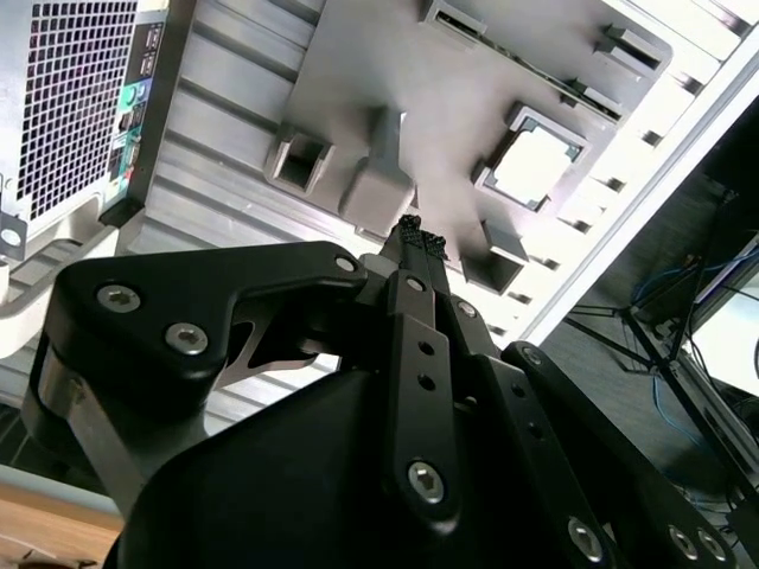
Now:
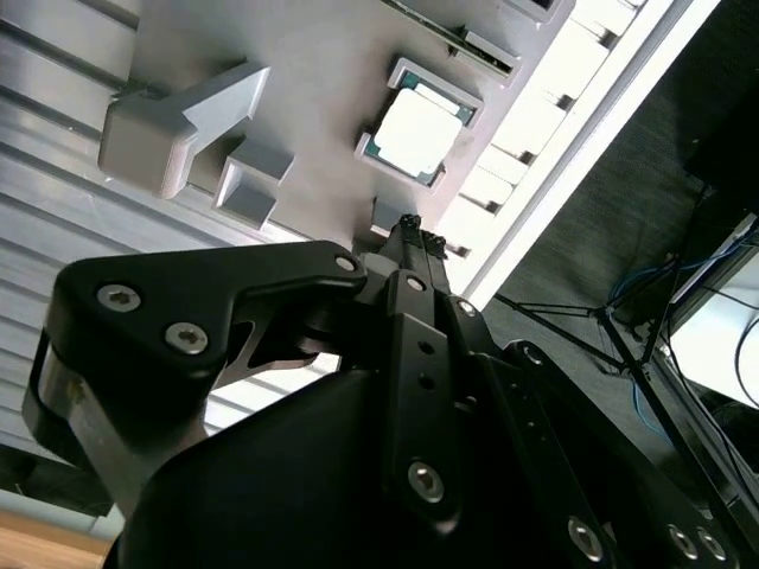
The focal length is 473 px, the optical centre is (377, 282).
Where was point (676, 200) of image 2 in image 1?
[697, 204]
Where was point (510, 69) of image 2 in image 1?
[619, 117]
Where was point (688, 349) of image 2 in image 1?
[709, 346]
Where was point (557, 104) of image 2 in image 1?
[644, 139]
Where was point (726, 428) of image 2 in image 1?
[744, 423]
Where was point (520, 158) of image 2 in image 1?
[609, 185]
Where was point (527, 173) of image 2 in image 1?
[615, 198]
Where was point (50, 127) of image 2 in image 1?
[205, 162]
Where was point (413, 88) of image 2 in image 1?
[531, 131]
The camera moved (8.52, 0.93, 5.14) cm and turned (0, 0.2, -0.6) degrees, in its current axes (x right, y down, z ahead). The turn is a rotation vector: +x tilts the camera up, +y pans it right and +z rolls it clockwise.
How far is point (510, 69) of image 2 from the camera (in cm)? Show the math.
In image 1: (619, 117)
Lens distortion: small
Corrected for the turn = (619, 117) rotated by (0, -0.2, 0.6) degrees = (619, 120)
Shift in x = 619 - 510 = 109 px
Pixels from centre = 619 - 377 = 242 px
Depth = (focal length · move right - pixels from centre · move ahead) / shift = (473 · 8.52 - 242 · 5.14) / 109 = (4029.96 - 1243.88) / 109 = 2786.08 / 109 = 25.6 cm
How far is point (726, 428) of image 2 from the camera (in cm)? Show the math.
In image 1: (744, 423)
Lens distortion: small
Corrected for the turn = (744, 423) rotated by (0, -0.2, 0.6) degrees = (740, 426)
Shift in x = 740 - 726 = 14 px
Pixels from centre = 740 - 377 = 363 px
Depth = (focal length · move right - pixels from centre · move ahead) / shift = (473 · 8.52 - 363 · 5.14) / 14 = (4029.96 - 1865.82) / 14 = 2164.14 / 14 = 154.6 cm
